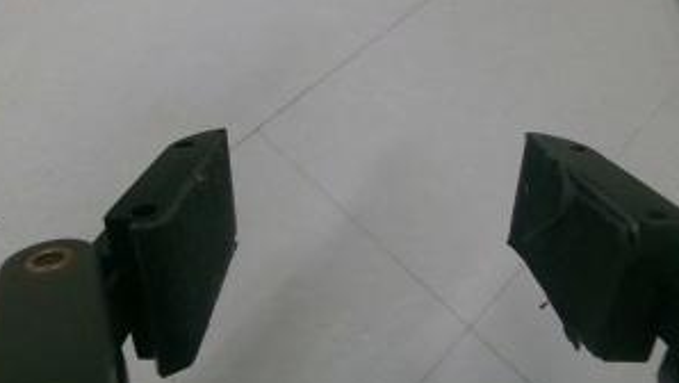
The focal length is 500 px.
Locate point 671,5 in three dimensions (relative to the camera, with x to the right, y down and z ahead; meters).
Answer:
(0.134, -0.075, 0.201)

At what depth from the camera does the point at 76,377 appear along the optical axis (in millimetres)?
55

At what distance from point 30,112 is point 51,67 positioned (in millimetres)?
19

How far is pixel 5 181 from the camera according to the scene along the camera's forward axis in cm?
15.5

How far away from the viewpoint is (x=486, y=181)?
16.3 centimetres

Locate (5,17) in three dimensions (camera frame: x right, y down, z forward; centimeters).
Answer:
(-12.3, -6.4, 18.5)

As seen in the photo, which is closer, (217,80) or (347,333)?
(347,333)

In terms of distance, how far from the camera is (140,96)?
0.564ft

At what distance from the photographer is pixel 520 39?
18.9 cm

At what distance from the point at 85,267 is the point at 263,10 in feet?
0.47

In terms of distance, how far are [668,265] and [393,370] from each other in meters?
0.08

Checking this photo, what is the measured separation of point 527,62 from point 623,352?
0.13 meters

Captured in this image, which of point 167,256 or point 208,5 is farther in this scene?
point 208,5

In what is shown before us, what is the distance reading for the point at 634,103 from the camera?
0.587 ft

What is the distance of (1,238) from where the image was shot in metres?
0.15

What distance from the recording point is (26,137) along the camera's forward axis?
0.532ft

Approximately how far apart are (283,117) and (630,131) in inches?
4.79

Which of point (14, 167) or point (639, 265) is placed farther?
point (14, 167)

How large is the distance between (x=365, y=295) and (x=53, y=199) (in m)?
0.10

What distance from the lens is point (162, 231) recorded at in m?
0.07

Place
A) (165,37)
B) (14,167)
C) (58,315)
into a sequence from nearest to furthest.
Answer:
(58,315) < (14,167) < (165,37)

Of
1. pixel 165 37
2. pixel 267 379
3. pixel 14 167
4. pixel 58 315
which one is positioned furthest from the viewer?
pixel 165 37

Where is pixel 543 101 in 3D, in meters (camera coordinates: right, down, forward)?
(0.073, -0.032, 0.177)
